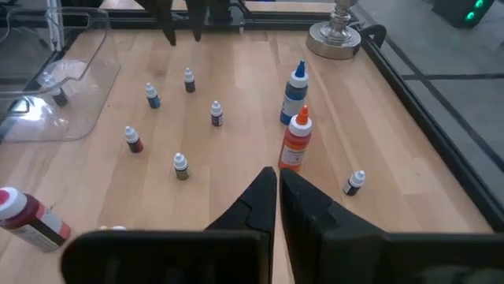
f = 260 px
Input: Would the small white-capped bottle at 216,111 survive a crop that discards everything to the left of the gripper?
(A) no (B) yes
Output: A
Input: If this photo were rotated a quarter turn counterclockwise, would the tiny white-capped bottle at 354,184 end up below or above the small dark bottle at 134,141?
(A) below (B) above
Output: B
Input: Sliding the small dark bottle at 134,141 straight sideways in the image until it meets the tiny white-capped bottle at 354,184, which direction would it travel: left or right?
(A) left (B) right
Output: B
